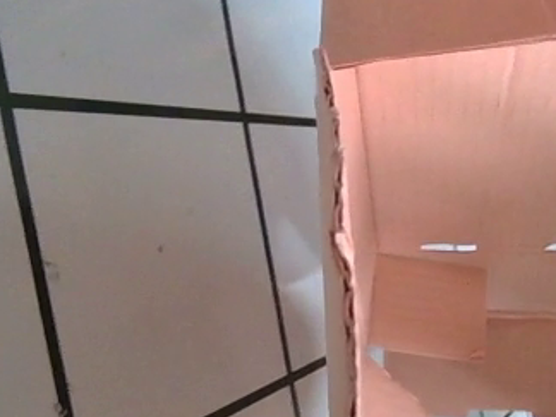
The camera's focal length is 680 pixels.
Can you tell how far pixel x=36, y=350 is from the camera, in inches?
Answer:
About 6.7 in
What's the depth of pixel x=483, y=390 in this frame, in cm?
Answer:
About 25.7 cm
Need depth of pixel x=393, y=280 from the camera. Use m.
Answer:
About 0.239 m
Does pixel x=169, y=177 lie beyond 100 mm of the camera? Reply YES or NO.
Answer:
YES
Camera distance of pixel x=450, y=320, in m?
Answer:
About 0.237 m
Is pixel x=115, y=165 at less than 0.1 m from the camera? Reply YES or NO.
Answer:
NO
